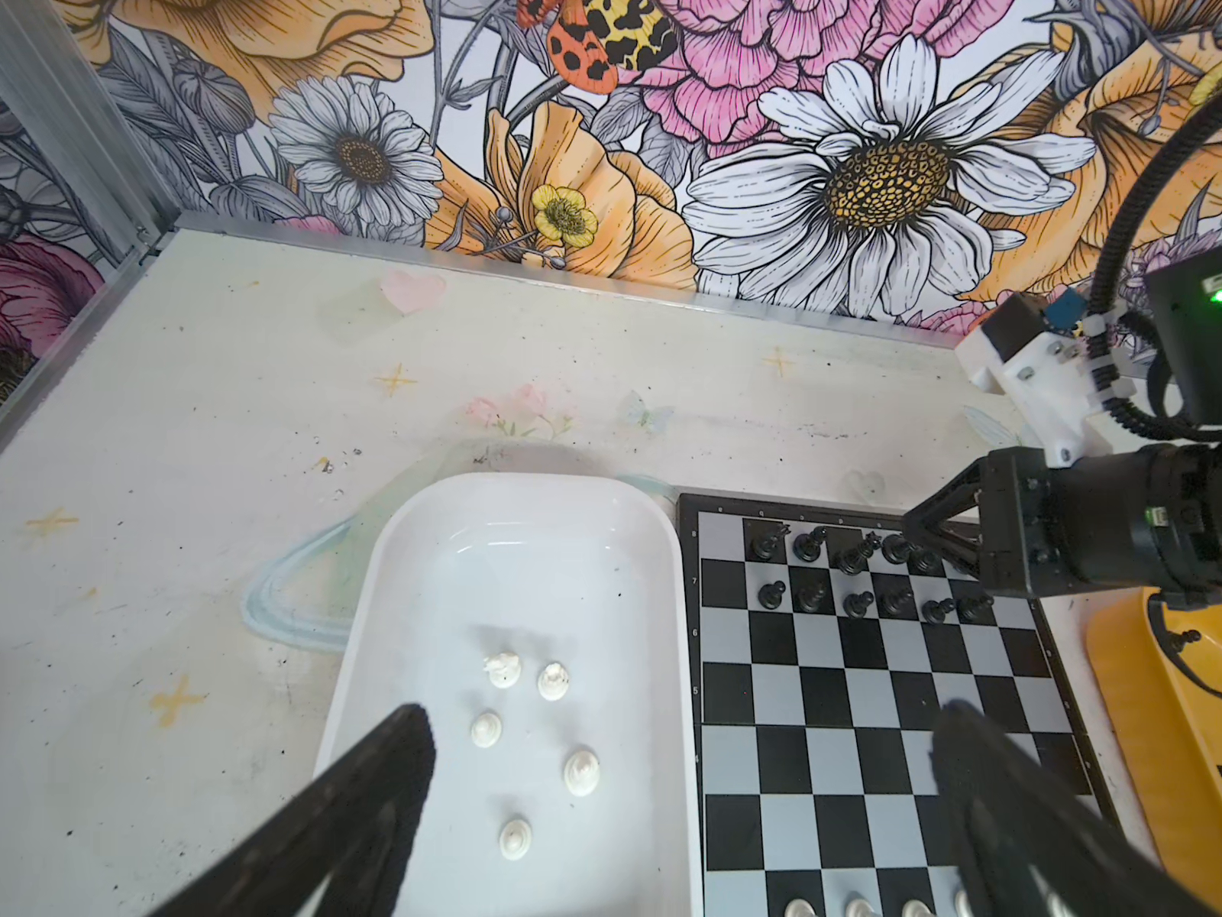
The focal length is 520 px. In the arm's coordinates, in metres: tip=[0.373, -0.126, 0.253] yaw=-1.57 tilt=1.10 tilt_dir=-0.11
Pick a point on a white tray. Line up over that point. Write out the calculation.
White tray: at (367, 620)
Where the gripper would land: (594, 808)
Gap right in the image ≈ -0.120 m
Gap up in the image ≈ 0.070 m
Image right, in the arm's axes = (cos(yaw), sin(yaw)) = (cos(-1.57), sin(-1.57)) = (0.001, -1.000)
Image up, in the arm's axes = (-sin(yaw), cos(yaw)) = (1.000, 0.001)
Move = gap right × image right + gap up × image up = -0.120 × (0.001, -1.000) + 0.070 × (1.000, 0.001) = (0.070, 0.120) m
New position = tip + move = (0.373, -0.126) + (0.070, 0.120) = (0.443, -0.006) m
Length of the move = √(0.070² + 0.120²) = 0.139 m
Lined up already (within 0.02 m)? 0.139 ≥ 0.02, so no
